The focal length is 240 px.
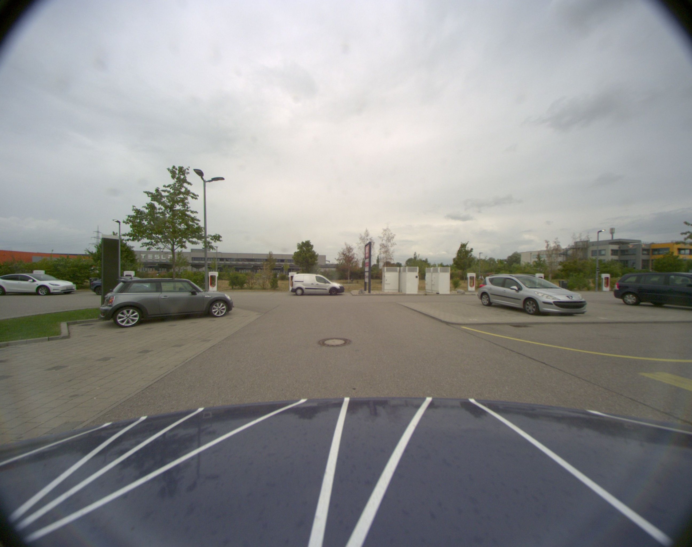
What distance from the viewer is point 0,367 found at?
14.5 ft

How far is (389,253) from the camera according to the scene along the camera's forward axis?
4001 cm

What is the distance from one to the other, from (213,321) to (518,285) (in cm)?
1177

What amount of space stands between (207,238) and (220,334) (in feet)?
20.1

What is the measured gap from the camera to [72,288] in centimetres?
1927

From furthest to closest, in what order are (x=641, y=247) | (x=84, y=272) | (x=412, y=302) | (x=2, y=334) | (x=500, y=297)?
(x=641, y=247), (x=84, y=272), (x=412, y=302), (x=500, y=297), (x=2, y=334)

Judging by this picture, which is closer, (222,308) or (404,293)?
(222,308)

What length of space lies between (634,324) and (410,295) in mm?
12966

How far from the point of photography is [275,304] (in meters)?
13.4

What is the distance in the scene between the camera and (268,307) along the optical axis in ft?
39.6

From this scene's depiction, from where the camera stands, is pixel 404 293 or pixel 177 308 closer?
pixel 177 308

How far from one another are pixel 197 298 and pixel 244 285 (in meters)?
16.4

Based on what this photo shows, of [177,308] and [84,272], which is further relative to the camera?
[84,272]

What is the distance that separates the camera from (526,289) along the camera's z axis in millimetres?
9388

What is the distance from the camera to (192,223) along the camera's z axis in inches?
442

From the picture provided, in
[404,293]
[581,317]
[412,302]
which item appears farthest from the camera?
[404,293]

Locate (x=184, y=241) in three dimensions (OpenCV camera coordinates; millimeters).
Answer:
(-6749, -1427, 10041)

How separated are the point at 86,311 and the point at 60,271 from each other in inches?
772

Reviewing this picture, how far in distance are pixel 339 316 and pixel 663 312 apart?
1403 cm

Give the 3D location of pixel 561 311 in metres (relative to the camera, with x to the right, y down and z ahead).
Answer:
(7.29, 1.19, 8.26)

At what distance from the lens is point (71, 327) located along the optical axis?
7455mm

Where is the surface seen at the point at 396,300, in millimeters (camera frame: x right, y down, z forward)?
(3294, 1586, 16230)

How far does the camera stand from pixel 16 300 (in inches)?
585
